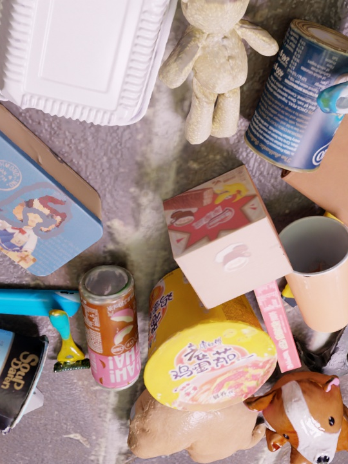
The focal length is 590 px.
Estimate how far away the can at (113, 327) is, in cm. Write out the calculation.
Opposite edges: (105, 264), (115, 390)
Physical span across the line of sight ≈ 13.9 cm
Span in the image = sqrt((115 - 105)^2 + (390 - 264)^2) = 126 px
Distance = focal length * physical span / span in the image = 590 * 13.9 / 126 = 65.1 cm
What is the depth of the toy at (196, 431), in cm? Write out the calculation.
Opposite edges: (131, 416), (264, 435)
Physical span across the line of sight ≈ 17.8 cm
Span in the image = sqrt((264 - 131)^2 + (435 - 416)^2) = 134 px
Distance = focal length * physical span / span in the image = 590 * 17.8 / 134 = 78.4 cm
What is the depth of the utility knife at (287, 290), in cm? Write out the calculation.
Opposite edges: (334, 215), (285, 303)
Physical span across the line of sight ≈ 11.3 cm
Span in the image = sqrt((334 - 285)^2 + (303 - 215)^2) = 101 px
Distance = focal length * physical span / span in the image = 590 * 11.3 / 101 = 66.0 cm
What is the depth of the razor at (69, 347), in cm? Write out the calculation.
Opposite edges: (62, 310), (68, 370)
Physical span across the line of sight ≈ 6.7 cm
Span in the image = sqrt((68 - 62)^2 + (370 - 310)^2) = 60 px
Distance = focal length * physical span / span in the image = 590 * 6.7 / 60 = 65.9 cm
